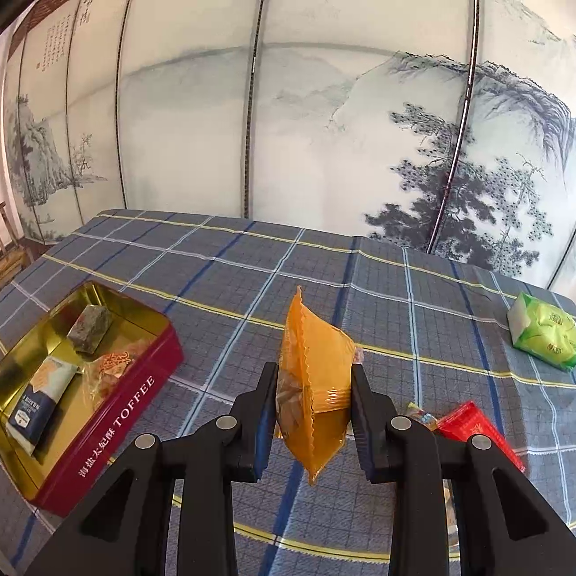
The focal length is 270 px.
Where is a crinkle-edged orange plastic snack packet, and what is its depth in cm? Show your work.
Pixel: (316, 355)
Edge pixels: (277, 383), (350, 389)
Size in pixels = sqrt((350 - 277)^2 + (389 - 383)^2) = 73 px
True size ≈ 2.8 cm
Distance from the camera = focal length * true size / size in pixels = 270 * 2.8 / 73 = 10.4 cm
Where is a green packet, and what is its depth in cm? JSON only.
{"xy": [543, 331], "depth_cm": 28.9}
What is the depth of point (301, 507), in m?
0.165
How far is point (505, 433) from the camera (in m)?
0.218
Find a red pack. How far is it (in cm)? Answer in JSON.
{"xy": [466, 421], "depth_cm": 21.8}
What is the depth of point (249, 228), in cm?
52.6
